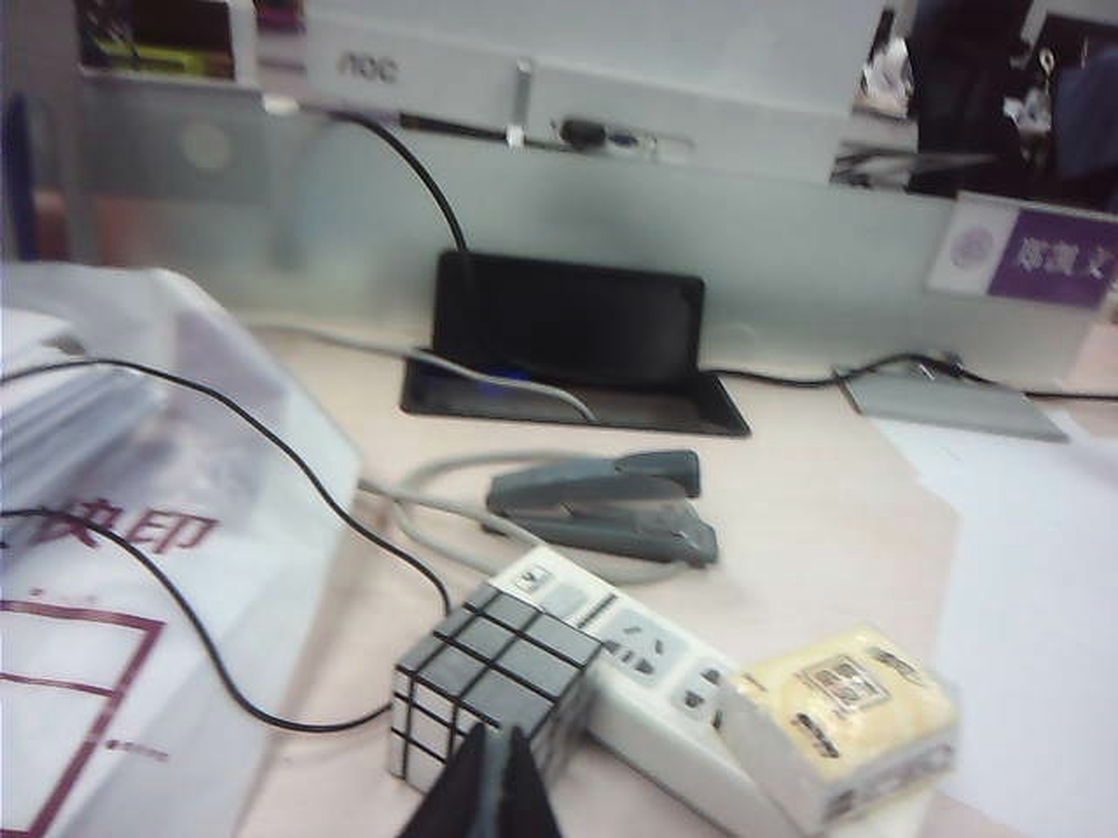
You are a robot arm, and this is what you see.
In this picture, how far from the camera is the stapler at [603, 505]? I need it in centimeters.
44.1 centimeters
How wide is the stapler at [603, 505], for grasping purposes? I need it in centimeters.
5.2 centimeters
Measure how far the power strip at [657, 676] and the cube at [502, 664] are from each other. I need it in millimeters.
72 millimeters
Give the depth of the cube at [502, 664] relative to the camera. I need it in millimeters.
289 millimeters
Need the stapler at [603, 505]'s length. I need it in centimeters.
12.2 centimeters
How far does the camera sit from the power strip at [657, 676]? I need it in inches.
12.8 inches
